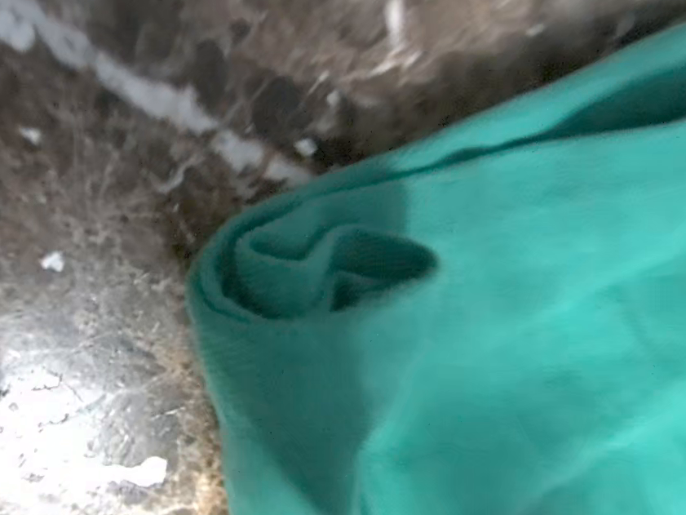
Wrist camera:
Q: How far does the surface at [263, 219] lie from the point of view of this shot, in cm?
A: About 13 cm.
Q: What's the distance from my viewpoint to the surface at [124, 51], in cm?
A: About 10 cm.
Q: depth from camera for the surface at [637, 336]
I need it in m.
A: About 0.20 m.
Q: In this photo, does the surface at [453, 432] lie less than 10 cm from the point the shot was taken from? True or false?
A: False.
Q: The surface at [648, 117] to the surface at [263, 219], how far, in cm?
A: About 12 cm.
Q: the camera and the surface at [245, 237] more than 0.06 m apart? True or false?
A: True.
